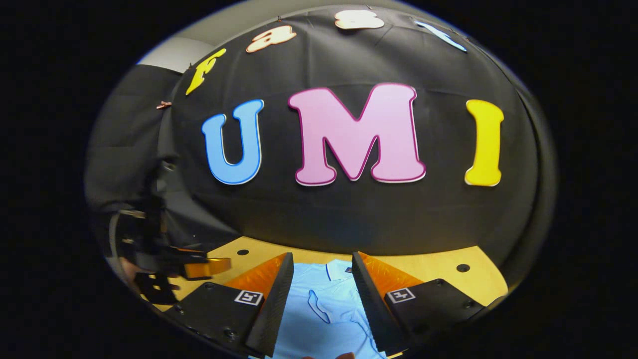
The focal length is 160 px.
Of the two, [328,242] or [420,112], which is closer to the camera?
[420,112]

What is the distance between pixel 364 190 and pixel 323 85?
14.08 inches

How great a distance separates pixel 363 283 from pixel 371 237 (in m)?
0.408

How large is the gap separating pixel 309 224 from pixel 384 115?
43.1cm

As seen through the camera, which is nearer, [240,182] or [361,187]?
[361,187]

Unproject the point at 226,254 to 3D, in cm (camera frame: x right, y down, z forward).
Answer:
(-39.9, 34.0, 53.4)

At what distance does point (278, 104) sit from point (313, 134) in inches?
6.50

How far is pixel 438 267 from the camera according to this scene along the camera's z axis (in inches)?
12.85

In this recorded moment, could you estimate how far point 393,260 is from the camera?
1.466ft

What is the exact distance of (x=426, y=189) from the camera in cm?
36.4

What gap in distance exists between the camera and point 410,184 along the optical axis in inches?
14.75

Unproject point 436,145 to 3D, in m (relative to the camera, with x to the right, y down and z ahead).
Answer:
(0.310, -0.115, 0.327)

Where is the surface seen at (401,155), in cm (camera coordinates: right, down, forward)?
(20.9, -8.2, 36.1)

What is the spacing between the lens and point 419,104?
31.2 centimetres

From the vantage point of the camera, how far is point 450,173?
0.330 metres

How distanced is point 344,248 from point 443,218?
35.5 cm

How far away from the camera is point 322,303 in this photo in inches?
11.62

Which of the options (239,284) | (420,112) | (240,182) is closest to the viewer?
(239,284)

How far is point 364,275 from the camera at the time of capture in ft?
0.325

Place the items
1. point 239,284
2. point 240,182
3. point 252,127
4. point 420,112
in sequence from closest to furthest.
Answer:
point 239,284, point 420,112, point 252,127, point 240,182

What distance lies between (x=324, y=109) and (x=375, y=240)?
1.530ft

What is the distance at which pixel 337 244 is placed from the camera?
1.698 ft

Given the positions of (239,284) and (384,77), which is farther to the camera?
(384,77)
